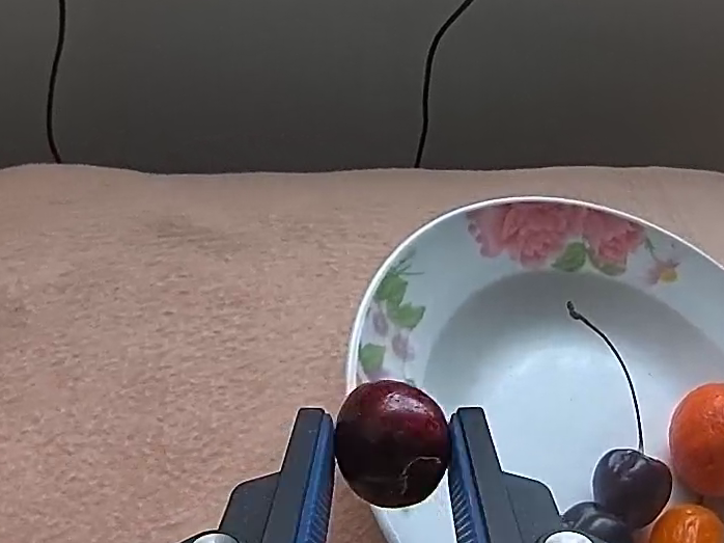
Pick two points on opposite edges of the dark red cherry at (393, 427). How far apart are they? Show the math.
Actual size ≈ 2.5 cm
Endpoints: (393, 380), (393, 509)
Size in the image = 509 - 380 = 129 px
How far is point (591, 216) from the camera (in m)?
0.233
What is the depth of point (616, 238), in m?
0.234
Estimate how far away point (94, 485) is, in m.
0.151
